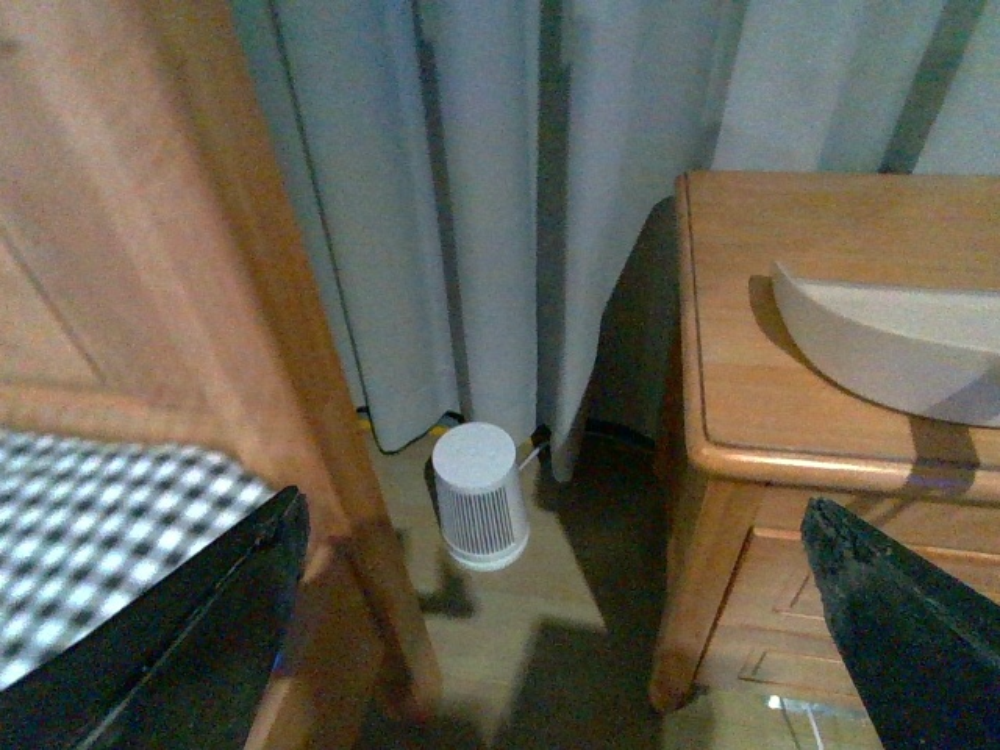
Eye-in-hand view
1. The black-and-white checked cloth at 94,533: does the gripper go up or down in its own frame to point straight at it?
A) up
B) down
B
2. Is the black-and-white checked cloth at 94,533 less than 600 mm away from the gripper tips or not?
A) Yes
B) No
A
